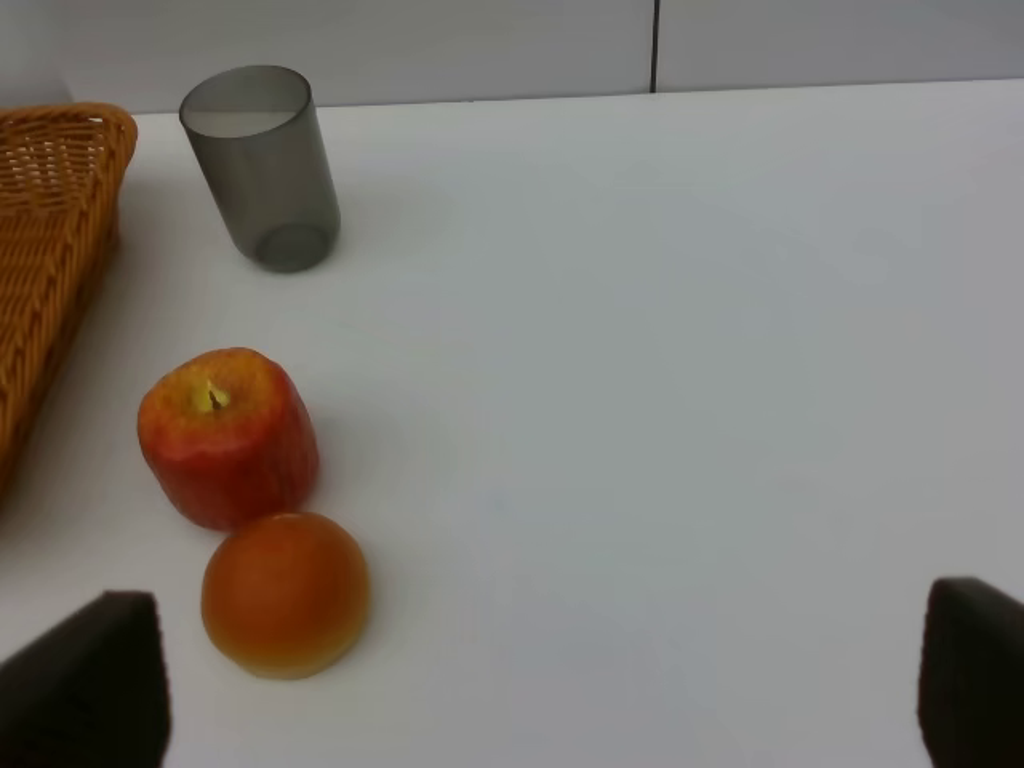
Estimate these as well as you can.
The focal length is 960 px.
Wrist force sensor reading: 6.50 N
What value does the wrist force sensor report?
6.50 N

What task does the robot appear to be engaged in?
The robot appears to be preparing to pick up or rearrange objects on a table.

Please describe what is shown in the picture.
The picture shows a white surface holding a translucent grey cup, a red and yellow apple-like object, a rounded orange-brown object and part of a brown wicker basket, with dark gripper fingers at the lower edges.

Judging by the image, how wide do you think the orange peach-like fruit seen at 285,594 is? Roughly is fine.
roughly 65 millimetres

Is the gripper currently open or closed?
It is open.

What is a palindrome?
A palindrome is a word or phrase that reads the same forwards and backwards.

